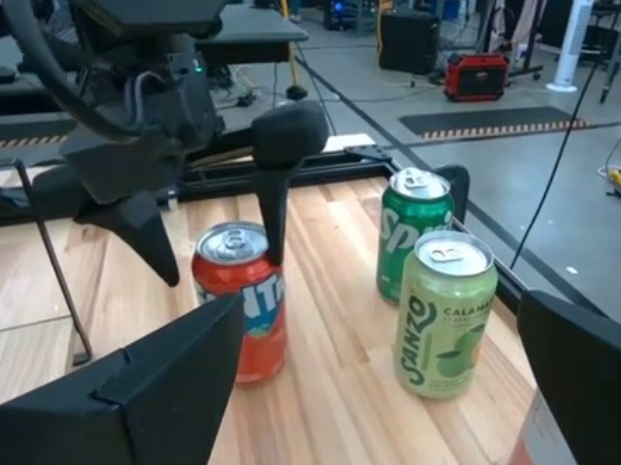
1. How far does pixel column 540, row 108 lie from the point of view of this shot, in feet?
11.8 feet.
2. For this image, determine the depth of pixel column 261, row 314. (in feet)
1.1 feet.
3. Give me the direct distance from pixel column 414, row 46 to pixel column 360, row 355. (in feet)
14.1 feet.
